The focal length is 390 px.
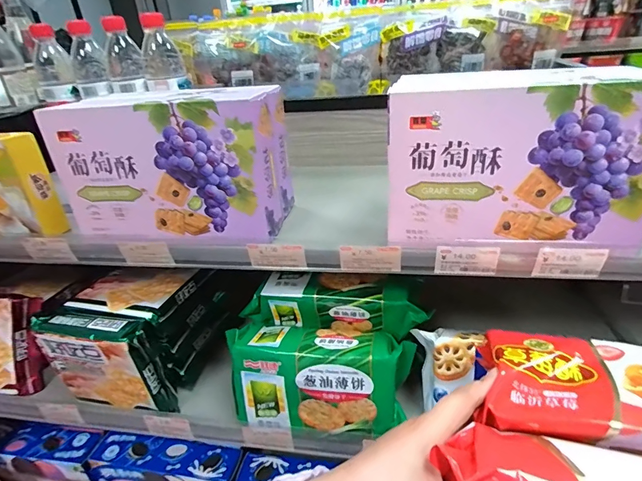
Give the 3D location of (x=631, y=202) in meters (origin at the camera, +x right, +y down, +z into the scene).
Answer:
(0.236, -0.029, 0.289)

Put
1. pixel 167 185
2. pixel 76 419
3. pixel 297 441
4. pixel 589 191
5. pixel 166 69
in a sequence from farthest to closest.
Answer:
pixel 166 69 > pixel 76 419 > pixel 297 441 > pixel 167 185 > pixel 589 191

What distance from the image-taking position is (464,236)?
33.0cm

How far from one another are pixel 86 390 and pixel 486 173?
48.1cm

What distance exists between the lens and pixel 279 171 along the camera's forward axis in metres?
0.41

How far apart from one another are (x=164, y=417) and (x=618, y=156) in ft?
1.62

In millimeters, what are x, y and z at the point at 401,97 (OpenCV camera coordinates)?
(61, -108, 291)

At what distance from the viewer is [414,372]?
427 mm

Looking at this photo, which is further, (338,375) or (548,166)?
(338,375)

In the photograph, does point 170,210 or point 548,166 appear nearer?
point 548,166

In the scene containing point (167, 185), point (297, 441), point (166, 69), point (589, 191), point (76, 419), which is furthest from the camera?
point (166, 69)

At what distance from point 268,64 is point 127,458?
0.70 m

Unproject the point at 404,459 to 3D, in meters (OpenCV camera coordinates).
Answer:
(0.053, 0.139, 0.247)

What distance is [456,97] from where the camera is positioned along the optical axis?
28.4cm

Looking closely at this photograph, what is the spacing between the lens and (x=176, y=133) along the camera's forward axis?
0.34 meters

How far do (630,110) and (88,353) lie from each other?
51.7cm

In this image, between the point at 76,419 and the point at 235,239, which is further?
the point at 76,419

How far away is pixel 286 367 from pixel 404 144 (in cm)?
23.7

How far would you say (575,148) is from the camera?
0.917 ft

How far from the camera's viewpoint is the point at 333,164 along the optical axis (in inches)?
22.95

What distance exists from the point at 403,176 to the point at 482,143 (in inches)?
2.56

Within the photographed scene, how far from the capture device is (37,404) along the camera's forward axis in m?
0.47

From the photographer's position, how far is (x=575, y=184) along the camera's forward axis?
0.29 metres
